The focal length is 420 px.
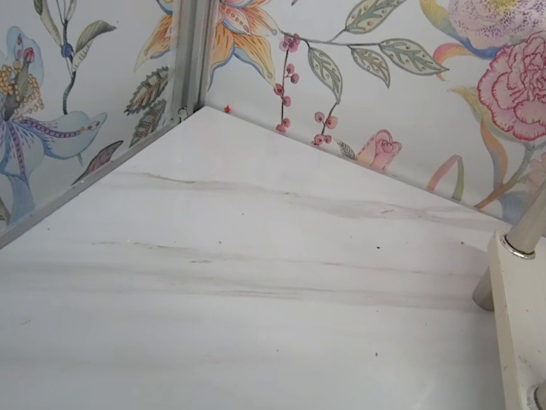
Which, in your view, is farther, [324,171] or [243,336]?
[324,171]

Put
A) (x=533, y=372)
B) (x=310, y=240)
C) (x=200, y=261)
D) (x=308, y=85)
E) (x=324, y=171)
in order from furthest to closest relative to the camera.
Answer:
1. (x=308, y=85)
2. (x=324, y=171)
3. (x=310, y=240)
4. (x=200, y=261)
5. (x=533, y=372)

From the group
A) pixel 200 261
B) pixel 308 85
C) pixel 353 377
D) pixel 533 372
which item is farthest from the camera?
pixel 308 85

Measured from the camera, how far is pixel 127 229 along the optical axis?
368mm

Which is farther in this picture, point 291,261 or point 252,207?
point 252,207

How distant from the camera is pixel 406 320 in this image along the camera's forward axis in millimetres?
348

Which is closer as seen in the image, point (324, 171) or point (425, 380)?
point (425, 380)

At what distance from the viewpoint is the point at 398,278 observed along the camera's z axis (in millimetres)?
389

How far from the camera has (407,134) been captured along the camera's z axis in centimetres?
56.5

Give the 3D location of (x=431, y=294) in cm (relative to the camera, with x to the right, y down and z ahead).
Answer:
(15.0, 7.8, 38.1)

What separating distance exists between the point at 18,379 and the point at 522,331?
1.016 feet

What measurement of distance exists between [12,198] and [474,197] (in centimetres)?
53.9

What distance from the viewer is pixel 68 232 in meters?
0.35

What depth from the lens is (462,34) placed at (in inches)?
19.35

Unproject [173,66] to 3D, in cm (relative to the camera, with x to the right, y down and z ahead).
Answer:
(-12.7, -17.3, 58.7)

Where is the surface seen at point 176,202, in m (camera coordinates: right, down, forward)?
(-0.086, -0.002, 0.409)

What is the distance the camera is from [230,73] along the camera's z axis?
60.6 centimetres

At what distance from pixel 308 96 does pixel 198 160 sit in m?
0.20

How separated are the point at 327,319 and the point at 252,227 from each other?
0.12 m

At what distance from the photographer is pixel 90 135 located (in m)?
0.48

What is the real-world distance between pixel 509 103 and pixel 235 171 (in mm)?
353

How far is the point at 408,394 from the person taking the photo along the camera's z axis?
292mm

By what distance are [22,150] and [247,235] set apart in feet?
0.68
